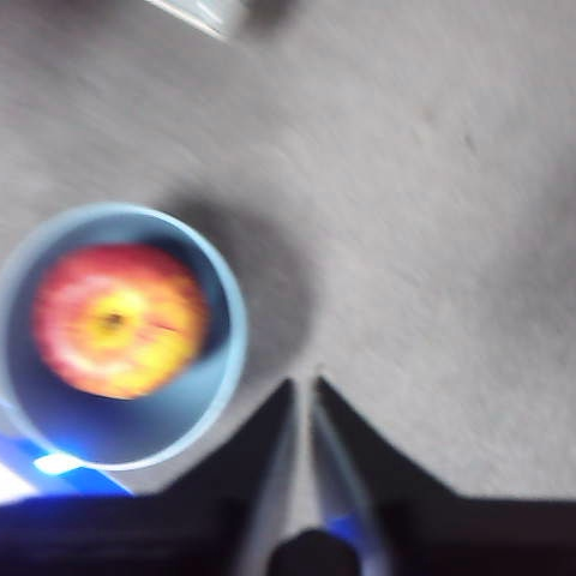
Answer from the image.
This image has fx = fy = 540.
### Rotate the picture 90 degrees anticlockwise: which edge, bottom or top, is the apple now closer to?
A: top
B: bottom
B

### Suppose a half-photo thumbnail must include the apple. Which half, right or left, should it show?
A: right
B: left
B

